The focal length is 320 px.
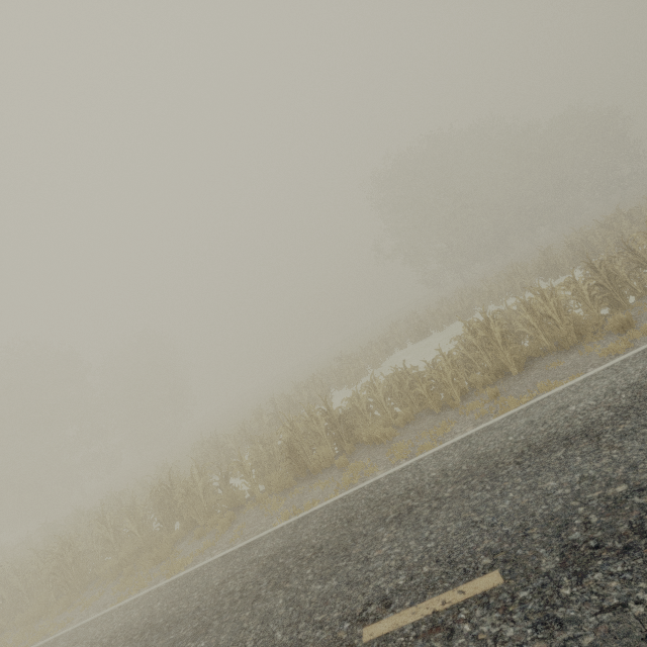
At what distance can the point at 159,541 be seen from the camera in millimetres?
11031

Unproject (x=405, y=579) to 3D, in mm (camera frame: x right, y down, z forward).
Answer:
(1082, 3367, 4250)

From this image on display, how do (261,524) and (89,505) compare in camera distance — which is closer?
(261,524)

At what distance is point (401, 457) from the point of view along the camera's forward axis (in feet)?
25.6

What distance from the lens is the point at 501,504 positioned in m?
4.59

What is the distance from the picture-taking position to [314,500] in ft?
25.9

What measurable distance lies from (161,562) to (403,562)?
876 cm

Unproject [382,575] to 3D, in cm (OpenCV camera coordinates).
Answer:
(83, 352, 452)

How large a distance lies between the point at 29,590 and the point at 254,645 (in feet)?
44.5

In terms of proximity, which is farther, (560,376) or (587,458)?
(560,376)

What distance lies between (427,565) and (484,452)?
100 inches

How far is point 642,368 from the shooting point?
5.96m

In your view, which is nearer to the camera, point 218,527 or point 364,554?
point 364,554

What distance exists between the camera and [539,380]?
26.3ft

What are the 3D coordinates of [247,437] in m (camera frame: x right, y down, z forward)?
(-4.13, 6.15, 17.50)

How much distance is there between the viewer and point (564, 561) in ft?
11.2

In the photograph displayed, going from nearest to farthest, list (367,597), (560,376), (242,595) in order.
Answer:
(367,597)
(242,595)
(560,376)

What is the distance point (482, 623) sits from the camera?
129 inches

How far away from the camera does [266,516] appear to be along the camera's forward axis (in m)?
8.91

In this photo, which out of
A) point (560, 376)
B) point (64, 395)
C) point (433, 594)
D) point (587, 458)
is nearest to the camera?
point (433, 594)
